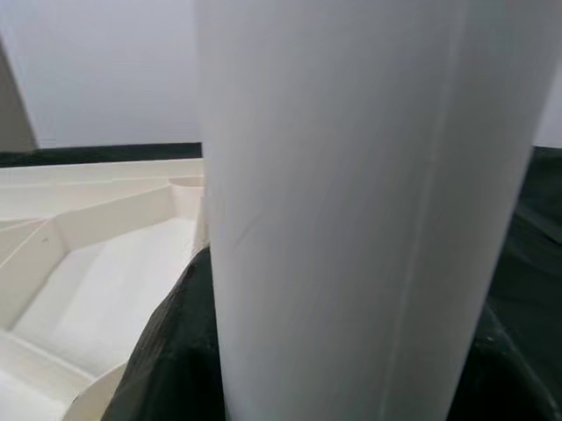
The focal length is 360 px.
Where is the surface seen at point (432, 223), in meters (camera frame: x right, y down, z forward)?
(0.021, 0.002, 0.049)

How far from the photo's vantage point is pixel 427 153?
0.147ft

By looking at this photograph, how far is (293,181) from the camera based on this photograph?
0.157ft

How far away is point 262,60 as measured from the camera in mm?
44

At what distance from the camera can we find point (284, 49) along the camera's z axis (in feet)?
0.14

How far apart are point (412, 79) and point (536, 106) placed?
0.02 m

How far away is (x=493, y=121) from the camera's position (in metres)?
0.05

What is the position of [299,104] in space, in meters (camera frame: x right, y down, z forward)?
(0.002, -0.013, 0.044)

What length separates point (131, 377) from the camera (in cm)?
5.7

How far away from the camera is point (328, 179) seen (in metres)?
0.05

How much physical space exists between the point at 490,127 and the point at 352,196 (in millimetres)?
20

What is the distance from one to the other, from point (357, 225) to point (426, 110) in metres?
0.02

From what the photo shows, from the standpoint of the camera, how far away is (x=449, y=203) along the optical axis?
4.9 centimetres

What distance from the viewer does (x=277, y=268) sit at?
0.173 feet

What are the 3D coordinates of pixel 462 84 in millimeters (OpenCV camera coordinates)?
(22, -15, 42)
